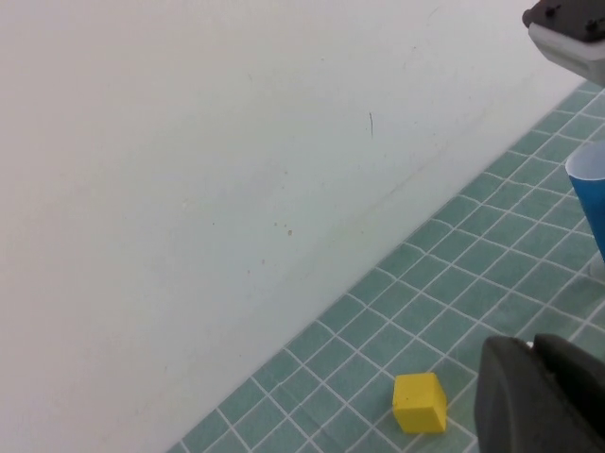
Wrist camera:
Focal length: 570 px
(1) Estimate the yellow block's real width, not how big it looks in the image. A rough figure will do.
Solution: around 48 mm
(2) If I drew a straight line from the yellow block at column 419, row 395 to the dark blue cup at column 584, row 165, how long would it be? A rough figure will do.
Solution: around 240 mm
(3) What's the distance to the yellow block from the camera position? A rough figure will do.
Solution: around 486 mm
